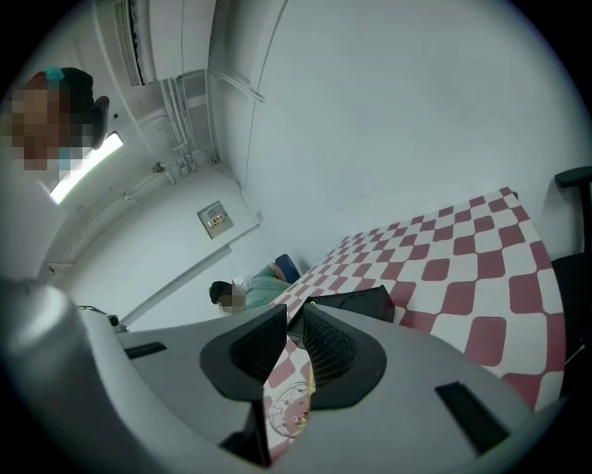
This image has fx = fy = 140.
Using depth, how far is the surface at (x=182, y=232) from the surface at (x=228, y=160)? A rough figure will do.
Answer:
1.5 metres or so.
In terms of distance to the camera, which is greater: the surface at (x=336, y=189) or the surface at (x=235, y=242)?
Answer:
The surface at (x=235, y=242) is the farther one.
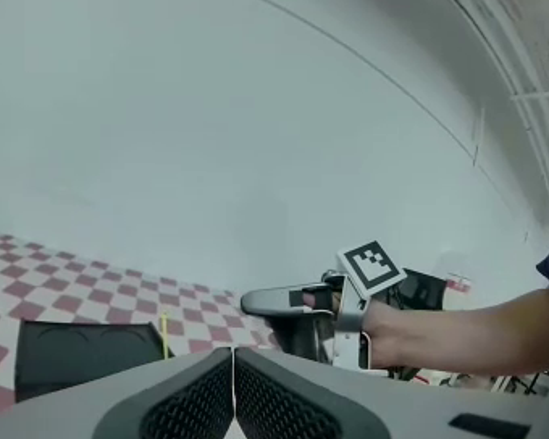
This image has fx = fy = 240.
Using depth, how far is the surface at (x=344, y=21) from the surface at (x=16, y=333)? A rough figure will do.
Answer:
1.8 metres or so.
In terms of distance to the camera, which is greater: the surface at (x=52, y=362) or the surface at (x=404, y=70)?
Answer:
The surface at (x=404, y=70) is the farther one.
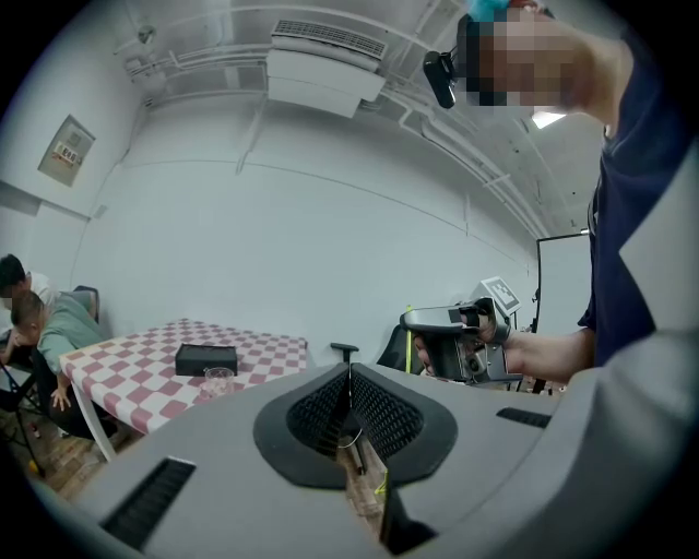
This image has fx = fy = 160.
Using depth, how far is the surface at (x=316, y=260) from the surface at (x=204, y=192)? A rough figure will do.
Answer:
1.2 metres or so.
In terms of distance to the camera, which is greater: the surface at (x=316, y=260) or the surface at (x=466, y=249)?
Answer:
The surface at (x=466, y=249) is the farther one.
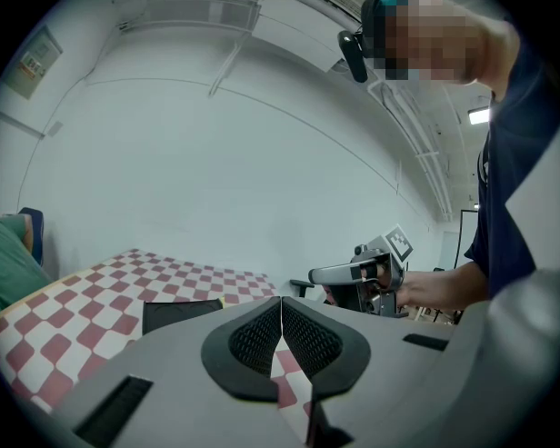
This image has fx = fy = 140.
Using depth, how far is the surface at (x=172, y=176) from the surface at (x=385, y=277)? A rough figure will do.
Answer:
1.1 metres or so.
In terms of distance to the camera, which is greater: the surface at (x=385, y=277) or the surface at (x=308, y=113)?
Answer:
The surface at (x=308, y=113) is the farther one.
